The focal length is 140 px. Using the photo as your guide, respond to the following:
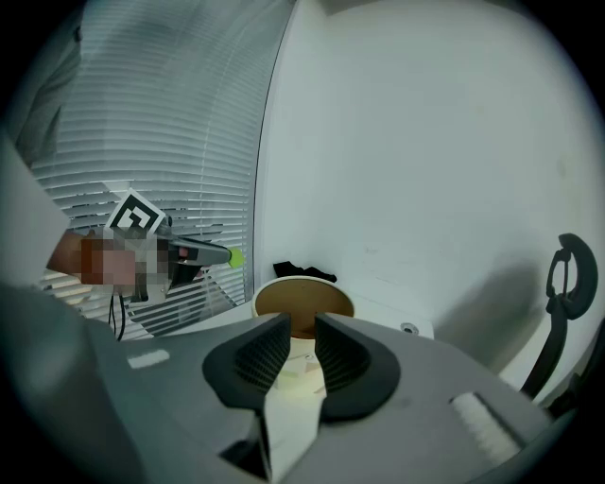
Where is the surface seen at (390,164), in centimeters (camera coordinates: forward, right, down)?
(44.3, 32.2, -27.8)

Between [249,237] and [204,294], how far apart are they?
0.770 feet

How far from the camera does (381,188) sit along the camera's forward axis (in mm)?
479

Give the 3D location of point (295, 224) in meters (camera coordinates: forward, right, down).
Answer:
(0.626, -0.035, -0.070)

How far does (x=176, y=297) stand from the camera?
0.306m

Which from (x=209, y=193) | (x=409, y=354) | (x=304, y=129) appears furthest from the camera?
(x=304, y=129)

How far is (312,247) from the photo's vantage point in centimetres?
68.4

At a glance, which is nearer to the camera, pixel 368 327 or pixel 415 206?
pixel 368 327

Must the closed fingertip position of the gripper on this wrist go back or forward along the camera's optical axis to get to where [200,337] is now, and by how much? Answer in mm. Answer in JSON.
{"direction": "back", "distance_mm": 50}

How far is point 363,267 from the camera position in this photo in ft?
1.817

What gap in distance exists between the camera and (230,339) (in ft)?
0.198

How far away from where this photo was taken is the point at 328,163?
0.584m

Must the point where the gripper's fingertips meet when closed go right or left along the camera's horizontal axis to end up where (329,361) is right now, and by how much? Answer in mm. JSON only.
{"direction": "right", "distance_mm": 25}

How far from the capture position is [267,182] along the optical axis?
1.469 feet

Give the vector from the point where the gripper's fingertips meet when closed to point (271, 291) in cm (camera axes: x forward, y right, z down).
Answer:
(17.3, -5.8, 5.2)

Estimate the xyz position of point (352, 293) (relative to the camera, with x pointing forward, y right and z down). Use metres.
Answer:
(0.594, 0.216, 0.236)

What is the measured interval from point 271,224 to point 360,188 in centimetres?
37.1

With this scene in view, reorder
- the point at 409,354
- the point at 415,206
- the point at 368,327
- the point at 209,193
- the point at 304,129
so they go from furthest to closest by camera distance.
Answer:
1. the point at 304,129
2. the point at 415,206
3. the point at 209,193
4. the point at 368,327
5. the point at 409,354

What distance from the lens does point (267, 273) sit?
20.93 inches

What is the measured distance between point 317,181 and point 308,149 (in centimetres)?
16.1

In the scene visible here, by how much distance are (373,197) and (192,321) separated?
2.487ft

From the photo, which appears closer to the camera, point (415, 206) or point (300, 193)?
point (415, 206)

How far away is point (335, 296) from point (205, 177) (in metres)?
0.446

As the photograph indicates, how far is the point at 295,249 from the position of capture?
0.645 meters

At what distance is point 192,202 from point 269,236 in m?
0.273

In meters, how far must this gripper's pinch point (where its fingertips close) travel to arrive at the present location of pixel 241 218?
0.406

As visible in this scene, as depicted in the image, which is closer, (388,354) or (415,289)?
(388,354)
